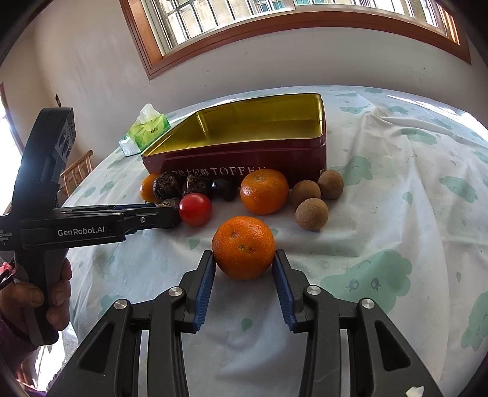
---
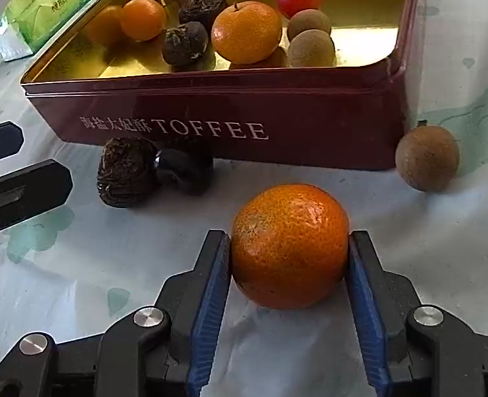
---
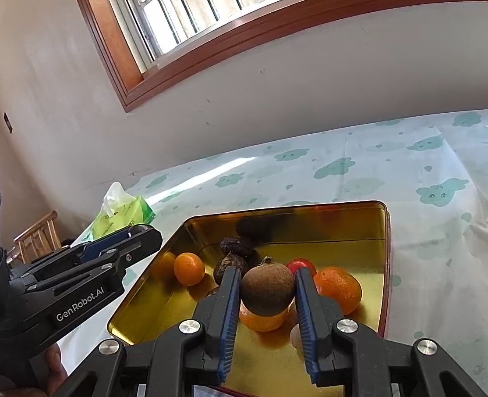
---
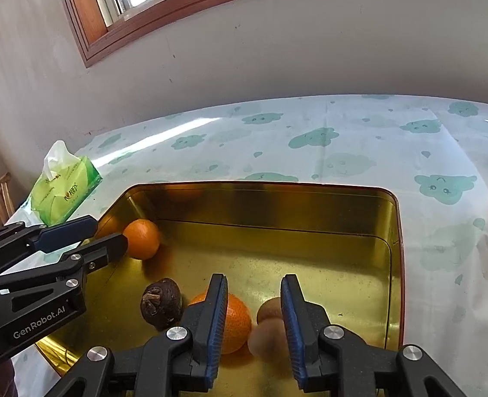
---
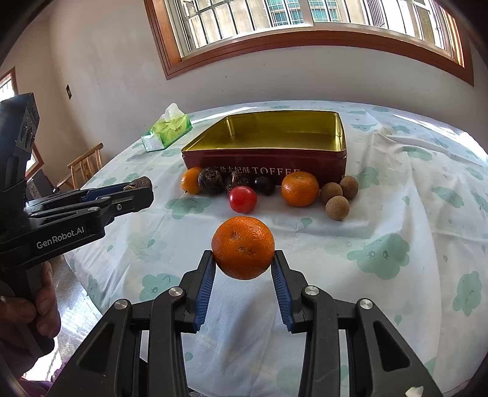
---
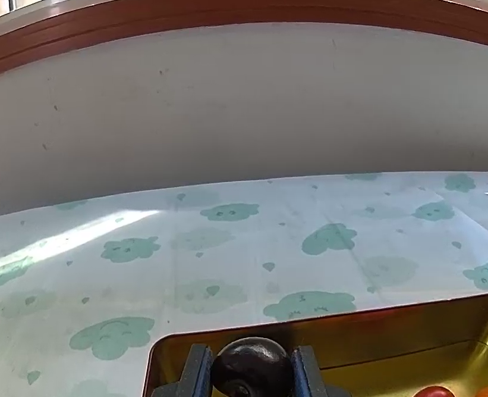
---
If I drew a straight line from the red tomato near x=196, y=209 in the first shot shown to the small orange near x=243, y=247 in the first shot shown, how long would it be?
I get 7.5 cm.
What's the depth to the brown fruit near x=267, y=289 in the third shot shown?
Close to 10.6 cm.
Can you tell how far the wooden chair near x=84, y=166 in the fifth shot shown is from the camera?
Around 98.1 cm.
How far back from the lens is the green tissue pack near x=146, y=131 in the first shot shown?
It's 41.7 cm away.
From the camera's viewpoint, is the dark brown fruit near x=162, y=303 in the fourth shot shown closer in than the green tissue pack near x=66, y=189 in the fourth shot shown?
yes
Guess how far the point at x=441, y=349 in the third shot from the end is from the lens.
It's roughly 10.3 cm from the lens.
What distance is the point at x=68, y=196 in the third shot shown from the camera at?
I'd estimate 172.1 cm.
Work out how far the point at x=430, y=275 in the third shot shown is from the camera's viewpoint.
Its depth is about 17.8 cm.
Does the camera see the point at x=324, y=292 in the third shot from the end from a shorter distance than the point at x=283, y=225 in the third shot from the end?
yes
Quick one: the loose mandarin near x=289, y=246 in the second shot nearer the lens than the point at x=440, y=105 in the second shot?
yes
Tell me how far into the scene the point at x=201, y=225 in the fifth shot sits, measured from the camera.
Approximately 21.1 cm.
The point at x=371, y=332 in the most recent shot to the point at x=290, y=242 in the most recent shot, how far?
Around 16.7 cm.
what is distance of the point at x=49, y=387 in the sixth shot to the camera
20.8 cm, roughly.
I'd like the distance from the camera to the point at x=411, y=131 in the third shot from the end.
Close to 28.8 cm.
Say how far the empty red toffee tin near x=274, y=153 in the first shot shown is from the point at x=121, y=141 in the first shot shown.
I get 47.3 cm.
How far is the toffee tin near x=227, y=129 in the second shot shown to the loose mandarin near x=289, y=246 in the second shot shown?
I get 7.7 cm.
